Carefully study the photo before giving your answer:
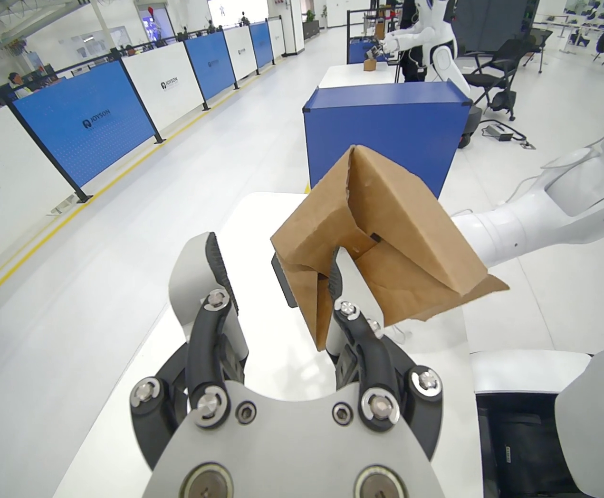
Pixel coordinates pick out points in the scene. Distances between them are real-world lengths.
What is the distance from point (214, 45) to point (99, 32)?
217.8 cm

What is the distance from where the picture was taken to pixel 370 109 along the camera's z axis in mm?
893

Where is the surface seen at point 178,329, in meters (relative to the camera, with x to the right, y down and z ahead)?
(-0.259, 0.169, 0.456)

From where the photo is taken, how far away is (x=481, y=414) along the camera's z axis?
2.090ft

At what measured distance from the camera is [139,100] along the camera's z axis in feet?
9.331

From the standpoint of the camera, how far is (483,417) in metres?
0.635

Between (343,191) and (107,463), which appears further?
(107,463)

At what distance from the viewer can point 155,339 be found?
44.5 centimetres

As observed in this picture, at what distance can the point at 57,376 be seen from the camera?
1.084 meters

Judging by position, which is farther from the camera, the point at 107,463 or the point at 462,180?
the point at 462,180

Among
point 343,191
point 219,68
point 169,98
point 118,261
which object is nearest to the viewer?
point 343,191

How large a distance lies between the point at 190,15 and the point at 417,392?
24.041 feet

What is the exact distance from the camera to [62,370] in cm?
110.7

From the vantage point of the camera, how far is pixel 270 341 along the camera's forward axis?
0.422m

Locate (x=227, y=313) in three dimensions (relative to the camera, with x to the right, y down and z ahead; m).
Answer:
(-0.029, 0.026, 0.088)

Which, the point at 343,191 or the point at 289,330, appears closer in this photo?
the point at 343,191

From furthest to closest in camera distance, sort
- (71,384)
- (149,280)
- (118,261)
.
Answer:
(118,261) > (149,280) > (71,384)

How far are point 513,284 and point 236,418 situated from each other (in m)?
1.573

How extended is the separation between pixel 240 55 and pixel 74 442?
6211 millimetres

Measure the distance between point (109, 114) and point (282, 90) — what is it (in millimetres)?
2909

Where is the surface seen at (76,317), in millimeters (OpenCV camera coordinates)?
(-1464, 445, 1332)

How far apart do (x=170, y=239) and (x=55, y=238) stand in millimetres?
1317

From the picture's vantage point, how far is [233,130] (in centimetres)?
315.5
